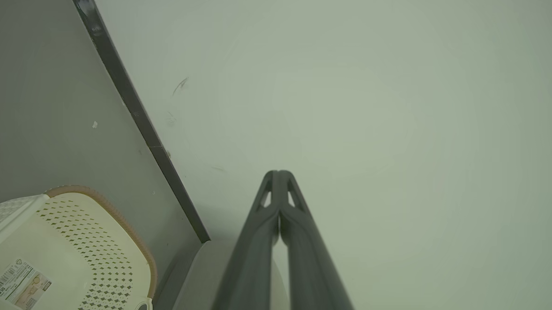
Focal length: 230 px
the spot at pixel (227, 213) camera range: 77.9 cm.
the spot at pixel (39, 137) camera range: 39.4 cm.
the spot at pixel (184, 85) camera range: 53.9 cm.
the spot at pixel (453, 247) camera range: 70.7 cm.
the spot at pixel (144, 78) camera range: 54.2 cm.
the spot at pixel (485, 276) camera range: 76.3 cm.
